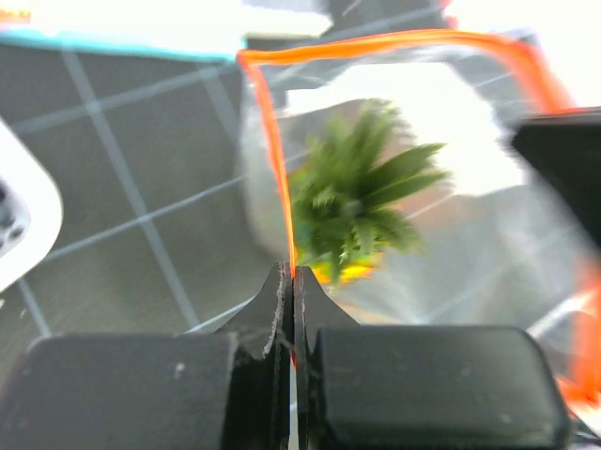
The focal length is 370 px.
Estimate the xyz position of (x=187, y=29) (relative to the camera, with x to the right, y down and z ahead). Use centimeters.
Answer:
(-11.0, -19.1, 35.3)

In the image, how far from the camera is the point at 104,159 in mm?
321

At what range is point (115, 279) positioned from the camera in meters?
0.313

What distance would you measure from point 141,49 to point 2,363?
28.9 centimetres

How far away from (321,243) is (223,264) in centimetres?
16.6

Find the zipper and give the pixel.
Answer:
[275,142]

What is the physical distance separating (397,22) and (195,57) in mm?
245

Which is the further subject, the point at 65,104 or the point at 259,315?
the point at 65,104

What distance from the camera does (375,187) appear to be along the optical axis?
0.617 feet

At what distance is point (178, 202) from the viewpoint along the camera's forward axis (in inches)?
13.25

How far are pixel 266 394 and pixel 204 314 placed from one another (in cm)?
29.7

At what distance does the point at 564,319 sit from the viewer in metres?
0.453

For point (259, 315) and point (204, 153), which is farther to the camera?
point (204, 153)

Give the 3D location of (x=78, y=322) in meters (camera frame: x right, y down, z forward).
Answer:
(-0.184, 0.078, 0.301)

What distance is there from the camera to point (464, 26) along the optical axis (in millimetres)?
465

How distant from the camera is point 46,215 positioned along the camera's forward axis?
21.4 cm

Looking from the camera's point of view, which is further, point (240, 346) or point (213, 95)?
point (213, 95)

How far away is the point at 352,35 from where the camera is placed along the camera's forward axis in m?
0.414
